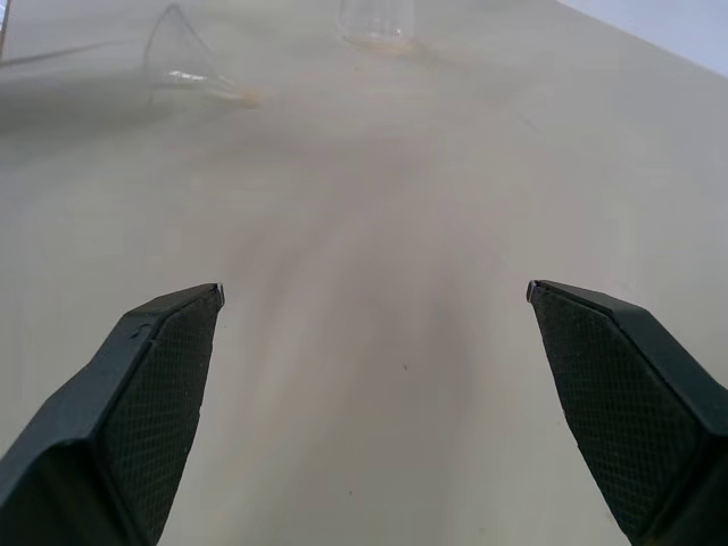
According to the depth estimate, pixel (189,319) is 83 millimeters from the camera.
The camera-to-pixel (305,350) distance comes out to 182 millimeters.
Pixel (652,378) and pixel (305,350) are 136 millimeters apart.
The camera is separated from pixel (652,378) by 63 millimeters.
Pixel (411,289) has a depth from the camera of 214 millimeters.
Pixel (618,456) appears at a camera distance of 70 millimeters.
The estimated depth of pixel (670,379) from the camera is 61 millimeters.
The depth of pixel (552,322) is 93 millimeters.
